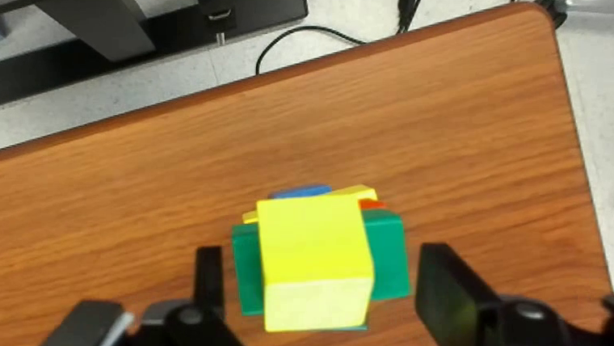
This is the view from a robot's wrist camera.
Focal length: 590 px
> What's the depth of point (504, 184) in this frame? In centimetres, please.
The camera is 34.6 cm from point (504, 184).
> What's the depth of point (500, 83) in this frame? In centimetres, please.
The camera is 34.2 cm from point (500, 83).
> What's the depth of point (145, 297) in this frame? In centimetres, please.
The camera is 32.4 cm from point (145, 297).
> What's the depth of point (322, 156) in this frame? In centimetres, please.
The camera is 33.2 cm from point (322, 156).
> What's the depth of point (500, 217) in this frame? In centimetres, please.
The camera is 34.7 cm from point (500, 217).
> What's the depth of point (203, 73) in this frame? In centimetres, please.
The camera is 105.7 cm from point (203, 73).
